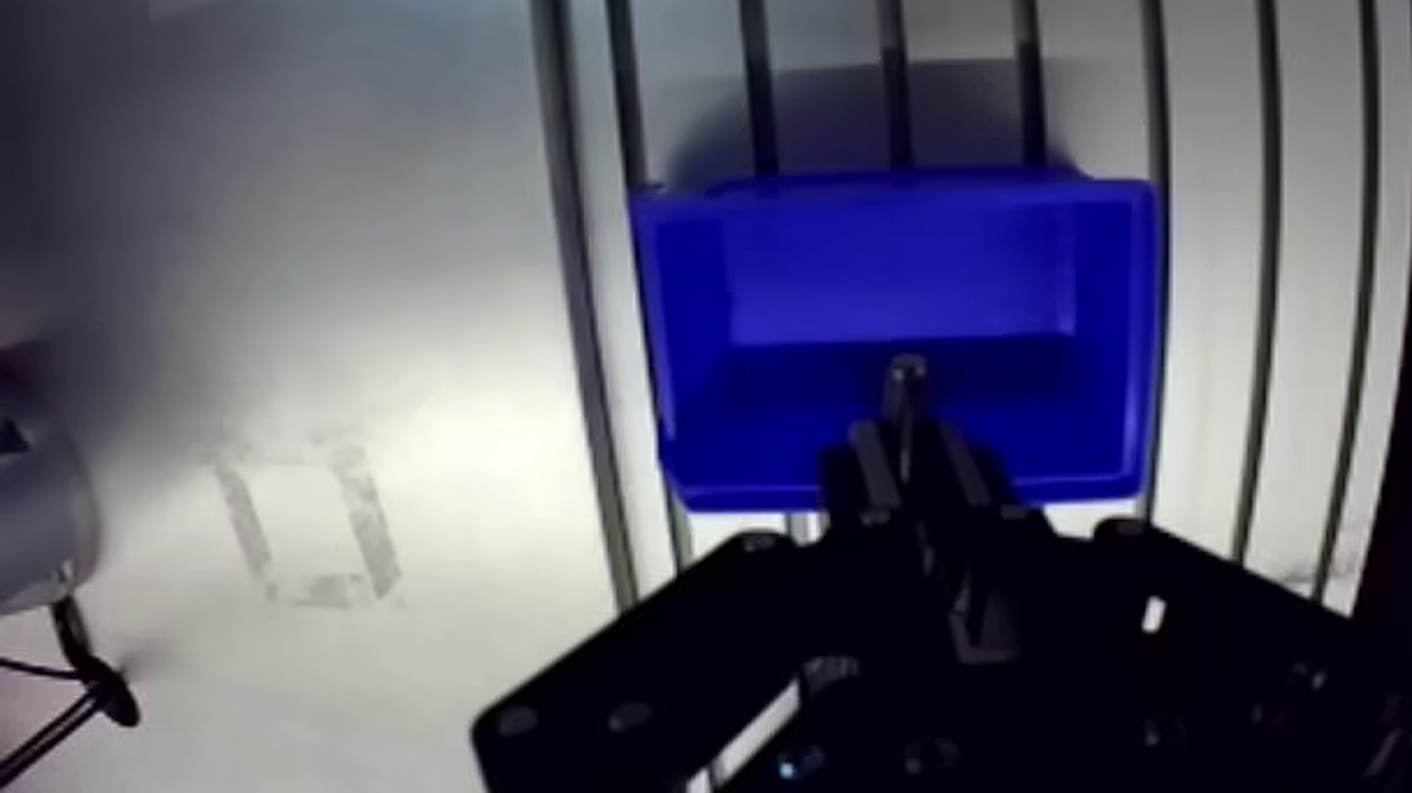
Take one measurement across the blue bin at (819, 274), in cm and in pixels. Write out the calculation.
Actual size ≈ 16.9 cm
Opposite edges: (651, 348), (1157, 331)
Size in the image = sqrt((1157 - 651)^2 + (348 - 331)^2) = 506 px
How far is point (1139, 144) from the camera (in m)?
0.304
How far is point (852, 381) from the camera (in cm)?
32.9
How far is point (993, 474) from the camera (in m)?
0.158
